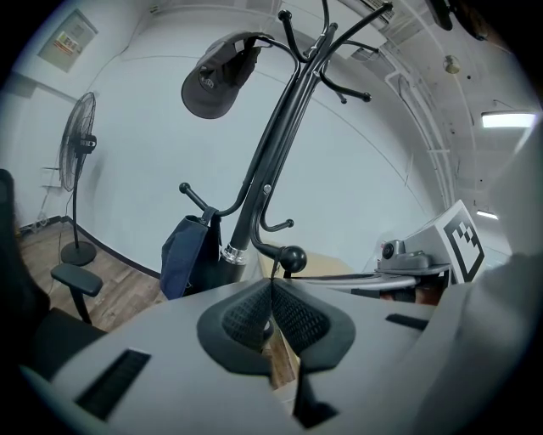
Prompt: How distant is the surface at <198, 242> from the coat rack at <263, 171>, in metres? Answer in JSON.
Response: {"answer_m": 0.16}

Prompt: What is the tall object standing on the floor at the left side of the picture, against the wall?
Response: A pedestal fan

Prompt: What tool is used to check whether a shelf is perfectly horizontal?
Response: A spirit level

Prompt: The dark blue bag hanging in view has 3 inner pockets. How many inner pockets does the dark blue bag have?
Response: 3 inner pockets

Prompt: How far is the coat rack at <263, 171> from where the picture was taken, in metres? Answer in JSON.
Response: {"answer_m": 0.19}

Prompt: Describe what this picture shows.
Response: A wide-angle view from a gripper shows a black coat stand with a cap and a dark blue bag hanging on it, in a white-walled room with a fan and part of a chair on the left.

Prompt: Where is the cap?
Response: The cap is hanging on one of the upper hooks of the black stand.

